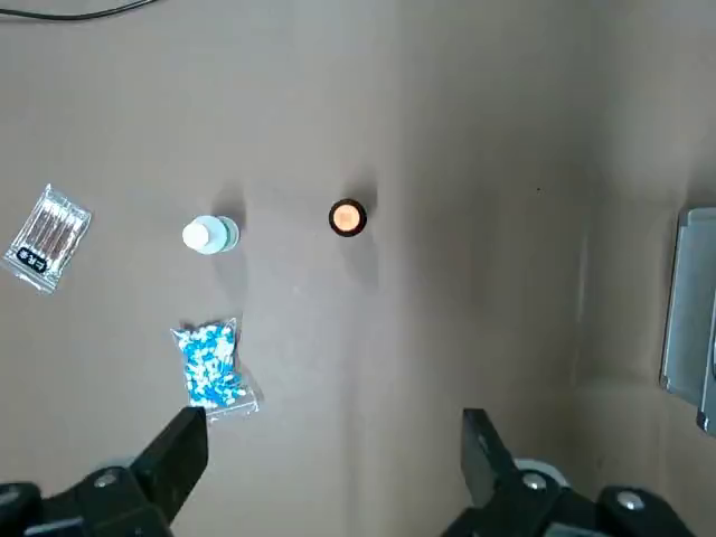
**Tell me the distance from the viewpoint to pixel (606, 203). (in mm) Leave out the unit.**
571

**Tell me the distance from the viewpoint to pixel (158, 314). (in mm) Leave out the unit.**
590

**Tell me the distance from the viewpoint to pixel (581, 131). (in mm) Leave out the unit.**
561

**Tell me the distance from the viewpoint to pixel (528, 411). (in mm) Leave out the unit.**
603

**Tell me the distance from the viewpoint to pixel (271, 62). (in mm) Leave out the unit.**
552

